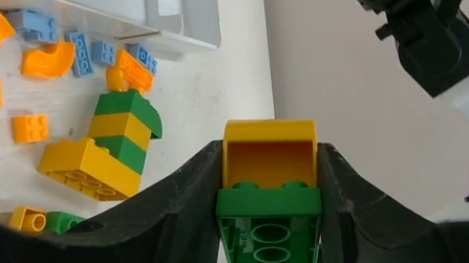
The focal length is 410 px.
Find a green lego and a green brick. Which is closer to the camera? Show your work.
Green lego: pixel (269, 225), depth ≈ 12.9 cm
Green brick: pixel (120, 146), depth ≈ 28.7 cm
Compare the depths: 12.9 < 28.7
Answer: green lego
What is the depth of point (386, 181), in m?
0.833
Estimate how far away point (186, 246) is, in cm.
8.6
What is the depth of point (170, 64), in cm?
43.1
